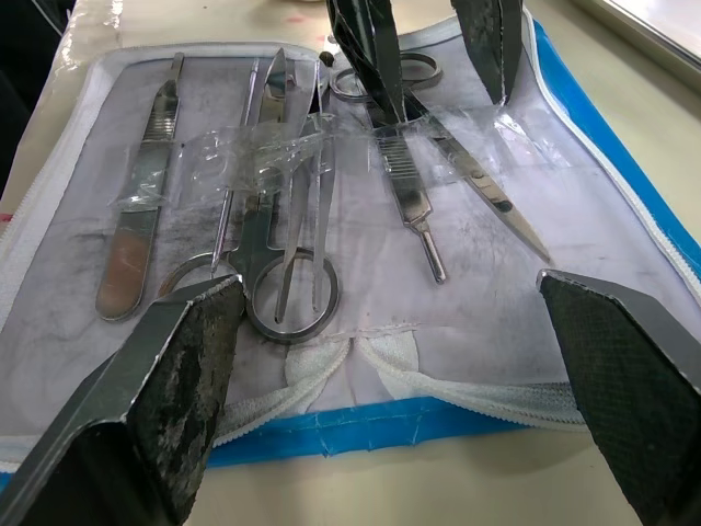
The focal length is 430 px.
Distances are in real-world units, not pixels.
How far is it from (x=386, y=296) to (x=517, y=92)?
10.4 cm

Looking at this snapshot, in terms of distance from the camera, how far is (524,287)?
0.356 feet

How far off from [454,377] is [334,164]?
0.246ft

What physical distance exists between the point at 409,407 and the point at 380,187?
2.61 inches

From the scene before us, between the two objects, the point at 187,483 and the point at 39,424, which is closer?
the point at 187,483

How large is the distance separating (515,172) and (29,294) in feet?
0.462

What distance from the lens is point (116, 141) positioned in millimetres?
151

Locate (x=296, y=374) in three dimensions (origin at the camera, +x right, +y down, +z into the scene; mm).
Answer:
(-12, 26, 97)

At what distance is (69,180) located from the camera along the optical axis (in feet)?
0.449

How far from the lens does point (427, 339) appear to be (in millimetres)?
102

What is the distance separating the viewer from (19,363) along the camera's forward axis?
0.318 feet

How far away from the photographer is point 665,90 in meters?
0.186

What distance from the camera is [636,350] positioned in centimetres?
6.6

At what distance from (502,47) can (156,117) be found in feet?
0.409

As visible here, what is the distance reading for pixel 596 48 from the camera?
215mm

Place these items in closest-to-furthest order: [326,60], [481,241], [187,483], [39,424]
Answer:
[187,483], [39,424], [481,241], [326,60]

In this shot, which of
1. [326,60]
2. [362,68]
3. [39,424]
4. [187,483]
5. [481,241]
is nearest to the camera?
[187,483]

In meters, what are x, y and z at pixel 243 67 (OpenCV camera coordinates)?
(-0.044, -0.080, 0.180)

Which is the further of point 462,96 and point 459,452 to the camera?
point 462,96

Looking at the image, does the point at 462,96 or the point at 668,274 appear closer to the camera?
the point at 668,274

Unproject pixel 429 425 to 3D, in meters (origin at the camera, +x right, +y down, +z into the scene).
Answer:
(0.017, 0.036, 0.092)

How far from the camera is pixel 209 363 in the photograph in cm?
7.6

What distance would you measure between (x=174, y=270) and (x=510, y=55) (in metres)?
0.126
